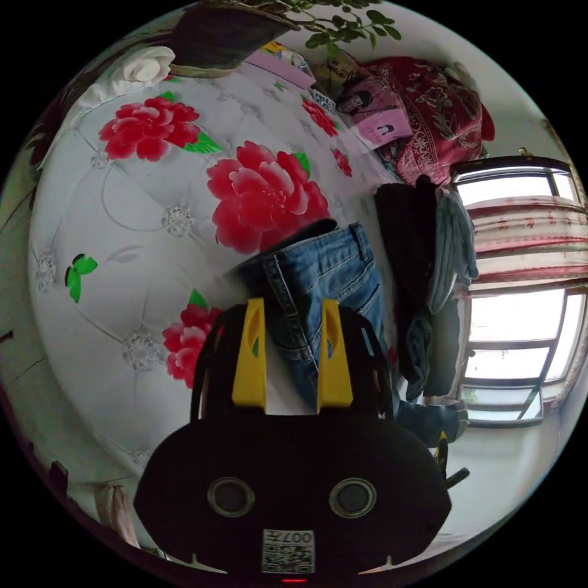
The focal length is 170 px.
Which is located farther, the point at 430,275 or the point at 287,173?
the point at 430,275

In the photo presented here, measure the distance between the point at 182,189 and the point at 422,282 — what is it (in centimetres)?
58.5

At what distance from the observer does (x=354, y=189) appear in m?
0.36

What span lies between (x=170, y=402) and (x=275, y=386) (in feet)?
0.39

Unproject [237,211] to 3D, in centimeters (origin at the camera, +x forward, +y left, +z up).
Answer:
(16.9, 6.5, 9.5)

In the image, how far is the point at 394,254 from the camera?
46.0cm

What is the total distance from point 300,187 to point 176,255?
20.3cm

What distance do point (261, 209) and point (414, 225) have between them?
17.17 inches

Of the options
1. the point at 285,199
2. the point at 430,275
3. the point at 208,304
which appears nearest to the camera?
the point at 208,304

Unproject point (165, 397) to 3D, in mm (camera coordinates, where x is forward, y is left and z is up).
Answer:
(109, 116, -88)

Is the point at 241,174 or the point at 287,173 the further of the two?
the point at 287,173

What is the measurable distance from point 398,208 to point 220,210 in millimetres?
475

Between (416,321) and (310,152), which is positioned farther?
(416,321)

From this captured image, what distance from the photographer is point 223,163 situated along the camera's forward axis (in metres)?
0.15

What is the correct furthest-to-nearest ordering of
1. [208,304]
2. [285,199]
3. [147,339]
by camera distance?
[285,199], [208,304], [147,339]

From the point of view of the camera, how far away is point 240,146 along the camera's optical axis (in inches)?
6.58

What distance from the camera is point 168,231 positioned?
122 millimetres

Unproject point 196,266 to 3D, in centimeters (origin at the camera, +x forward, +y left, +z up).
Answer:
(14.1, 9.2, 2.8)

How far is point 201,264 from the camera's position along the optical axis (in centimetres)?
14.4

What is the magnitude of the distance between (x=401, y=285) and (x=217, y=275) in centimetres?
54.5

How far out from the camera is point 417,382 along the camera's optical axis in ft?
1.57

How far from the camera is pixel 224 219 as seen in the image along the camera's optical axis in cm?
15.9

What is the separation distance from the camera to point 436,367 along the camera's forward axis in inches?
16.99
